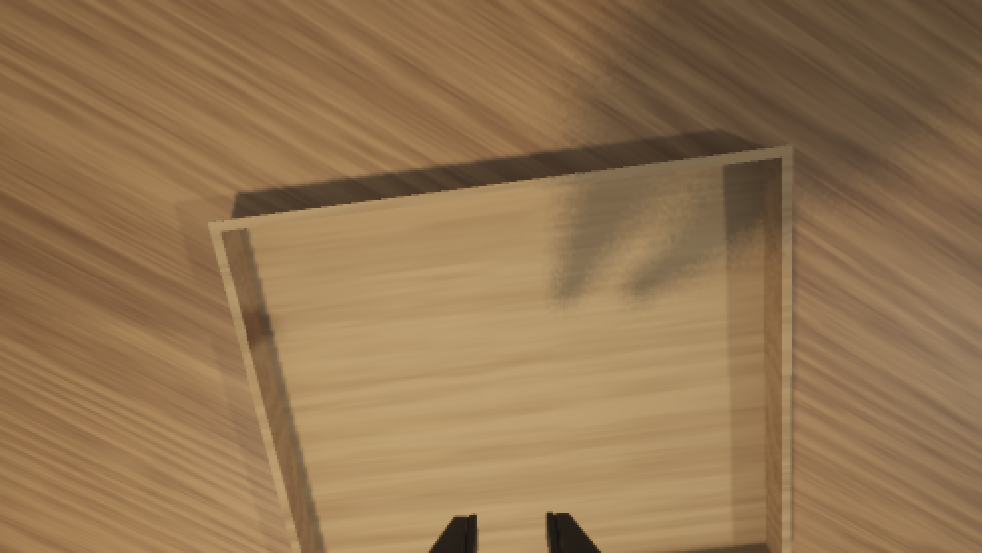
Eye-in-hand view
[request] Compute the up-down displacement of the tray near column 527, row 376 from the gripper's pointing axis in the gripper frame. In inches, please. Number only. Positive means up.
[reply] 0.4
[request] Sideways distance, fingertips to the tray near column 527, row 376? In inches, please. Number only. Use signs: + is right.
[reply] 0.3
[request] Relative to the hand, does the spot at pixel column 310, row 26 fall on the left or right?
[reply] left
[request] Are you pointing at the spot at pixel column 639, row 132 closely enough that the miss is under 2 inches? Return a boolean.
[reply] False
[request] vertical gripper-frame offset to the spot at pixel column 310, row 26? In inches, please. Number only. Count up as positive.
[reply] 5.4
